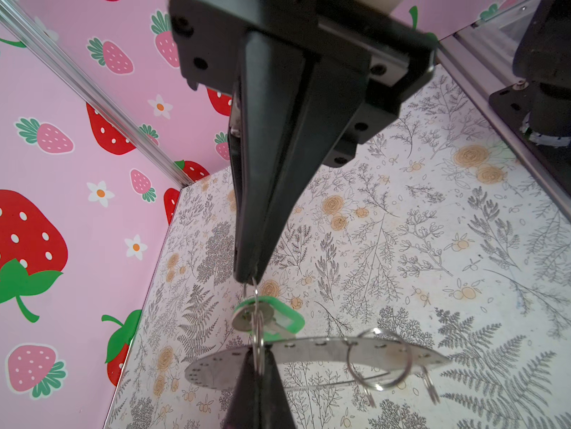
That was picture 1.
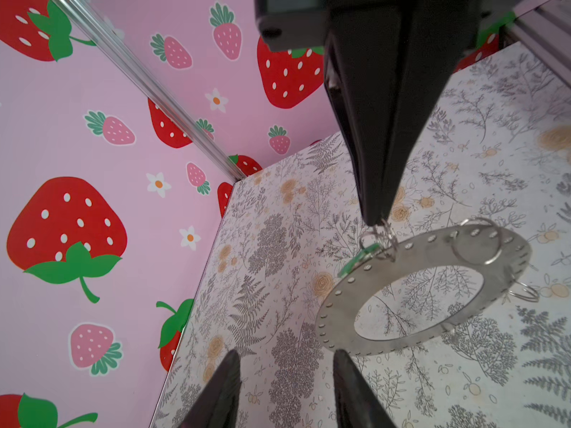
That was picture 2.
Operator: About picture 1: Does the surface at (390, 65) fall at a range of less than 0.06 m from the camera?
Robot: No
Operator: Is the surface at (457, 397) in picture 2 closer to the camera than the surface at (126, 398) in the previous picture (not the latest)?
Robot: Yes
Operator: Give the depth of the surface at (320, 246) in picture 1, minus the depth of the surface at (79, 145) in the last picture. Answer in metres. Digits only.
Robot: -0.088
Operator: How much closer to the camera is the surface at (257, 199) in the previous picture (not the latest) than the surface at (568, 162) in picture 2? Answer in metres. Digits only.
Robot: 0.197
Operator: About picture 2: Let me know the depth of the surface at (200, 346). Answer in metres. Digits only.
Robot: 0.466
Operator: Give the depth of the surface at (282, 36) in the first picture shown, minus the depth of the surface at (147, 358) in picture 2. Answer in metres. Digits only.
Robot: -0.403
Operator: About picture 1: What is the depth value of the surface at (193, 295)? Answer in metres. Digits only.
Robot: 0.478
